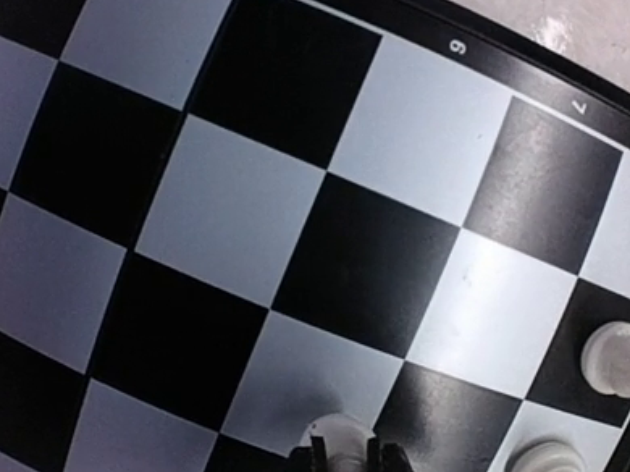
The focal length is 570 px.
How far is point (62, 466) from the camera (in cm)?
11.5
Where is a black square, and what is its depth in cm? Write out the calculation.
Pixel: (288, 70)
Endpoints: (218, 46), (352, 102)
Size in the image = √((352 - 218)² + (102 - 46)²) = 145 px
Physical size ≈ 3.1 cm
Depth = focal length · physical size / size in the image = 570 · 3.1 / 145 = 12.2 cm
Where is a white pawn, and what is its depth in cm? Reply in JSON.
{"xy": [621, 366], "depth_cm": 11.1}
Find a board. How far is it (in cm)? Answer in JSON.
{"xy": [183, 188], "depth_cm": 11.7}
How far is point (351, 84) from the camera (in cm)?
11.9
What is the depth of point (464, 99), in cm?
12.1
